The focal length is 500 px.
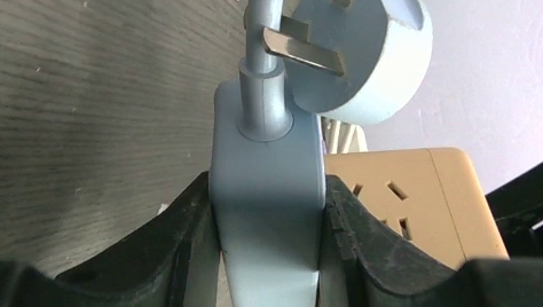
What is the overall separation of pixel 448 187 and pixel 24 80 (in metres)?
0.129

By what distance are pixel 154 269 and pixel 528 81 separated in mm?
707

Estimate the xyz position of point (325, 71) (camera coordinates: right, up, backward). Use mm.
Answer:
(12, 18, -110)

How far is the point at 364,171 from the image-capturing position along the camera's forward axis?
6.55 inches

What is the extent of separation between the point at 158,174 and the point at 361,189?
0.074m

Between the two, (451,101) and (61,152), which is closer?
(61,152)

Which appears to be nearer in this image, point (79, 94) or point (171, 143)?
point (79, 94)

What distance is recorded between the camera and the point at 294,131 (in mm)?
120

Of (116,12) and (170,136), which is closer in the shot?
(116,12)

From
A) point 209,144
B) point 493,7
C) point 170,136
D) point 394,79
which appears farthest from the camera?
point 493,7

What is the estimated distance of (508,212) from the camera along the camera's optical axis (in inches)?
9.59

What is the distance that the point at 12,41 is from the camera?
3.81 inches

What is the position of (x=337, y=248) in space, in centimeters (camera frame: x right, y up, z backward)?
(1.3, -1.8, -9.6)

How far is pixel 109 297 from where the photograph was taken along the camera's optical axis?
0.180 ft

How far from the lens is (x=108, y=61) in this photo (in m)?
0.132

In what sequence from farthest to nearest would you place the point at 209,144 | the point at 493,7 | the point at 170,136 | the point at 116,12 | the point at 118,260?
the point at 493,7
the point at 209,144
the point at 170,136
the point at 116,12
the point at 118,260

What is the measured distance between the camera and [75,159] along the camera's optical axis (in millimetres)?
129

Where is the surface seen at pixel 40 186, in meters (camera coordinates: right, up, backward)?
(-0.055, -0.008, -0.117)

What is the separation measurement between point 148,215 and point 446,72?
601 millimetres

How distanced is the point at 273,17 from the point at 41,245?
8.0 centimetres

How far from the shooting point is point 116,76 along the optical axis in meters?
0.138

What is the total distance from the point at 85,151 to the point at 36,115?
24 millimetres

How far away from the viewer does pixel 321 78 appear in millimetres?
114
